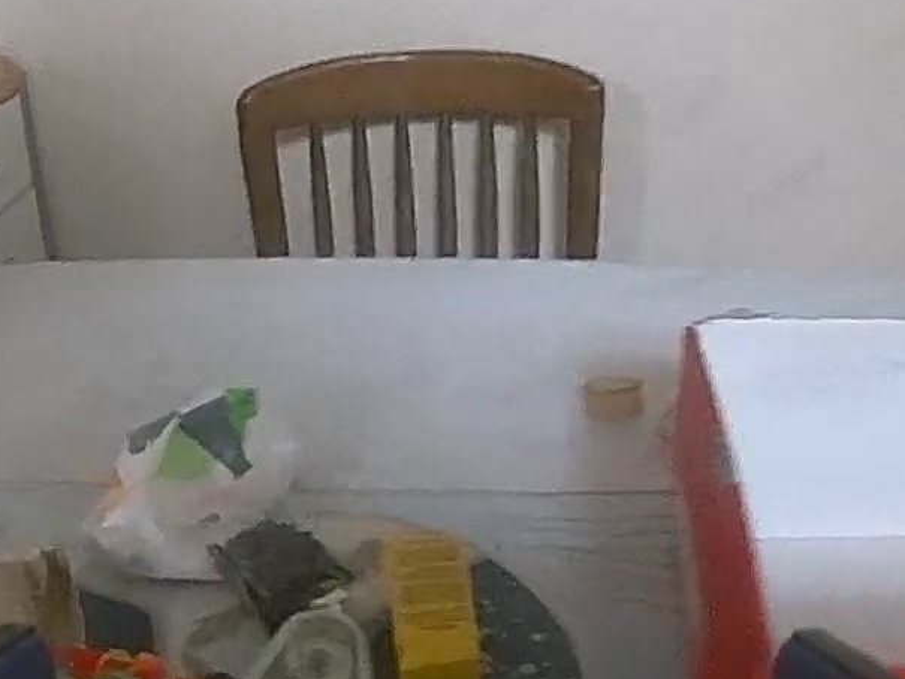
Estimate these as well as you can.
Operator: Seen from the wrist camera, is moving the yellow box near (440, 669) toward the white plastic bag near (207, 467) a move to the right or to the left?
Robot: Left
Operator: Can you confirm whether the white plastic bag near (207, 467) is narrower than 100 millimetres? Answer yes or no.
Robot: Yes
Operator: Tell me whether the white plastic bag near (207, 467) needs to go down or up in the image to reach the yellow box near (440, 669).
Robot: Down
